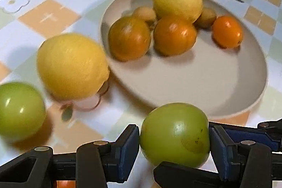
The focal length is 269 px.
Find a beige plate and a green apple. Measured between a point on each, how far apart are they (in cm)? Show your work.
Beige plate: pixel (254, 76), depth ≈ 30.0 cm
Green apple: pixel (175, 134), depth ≈ 14.4 cm
Gap in the image plane ≈ 9.7 cm
Depth gap = 30.0 - 14.4 = 15.6 cm
Straight-line distance = √(gap in the image plane² + depth gap²) = √(9.7² + 15.6²) = 18.4 cm
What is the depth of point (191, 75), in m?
0.289
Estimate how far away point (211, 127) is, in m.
0.150
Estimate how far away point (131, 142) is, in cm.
12.9
